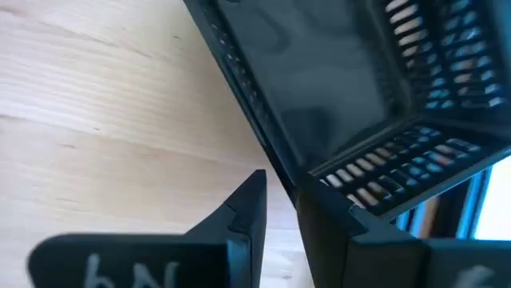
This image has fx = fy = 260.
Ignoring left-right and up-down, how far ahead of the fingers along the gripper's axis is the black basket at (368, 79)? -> 7.2 cm
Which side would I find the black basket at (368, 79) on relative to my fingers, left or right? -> right
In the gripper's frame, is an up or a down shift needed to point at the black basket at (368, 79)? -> up
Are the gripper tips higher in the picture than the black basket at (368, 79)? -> no
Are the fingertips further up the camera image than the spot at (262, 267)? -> yes
